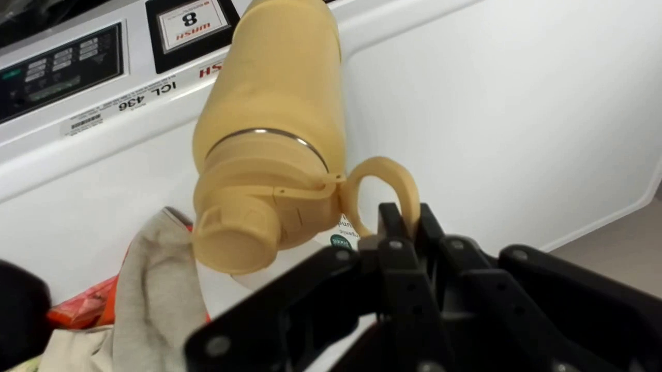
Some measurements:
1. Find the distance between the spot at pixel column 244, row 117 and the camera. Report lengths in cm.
18.0
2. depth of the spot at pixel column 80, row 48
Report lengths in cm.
49.2
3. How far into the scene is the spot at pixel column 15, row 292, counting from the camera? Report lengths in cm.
44.6
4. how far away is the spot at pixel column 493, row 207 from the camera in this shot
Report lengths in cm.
67.9
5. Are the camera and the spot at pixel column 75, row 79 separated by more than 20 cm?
yes
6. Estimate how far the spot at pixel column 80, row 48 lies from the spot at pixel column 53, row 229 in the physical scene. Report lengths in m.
0.236
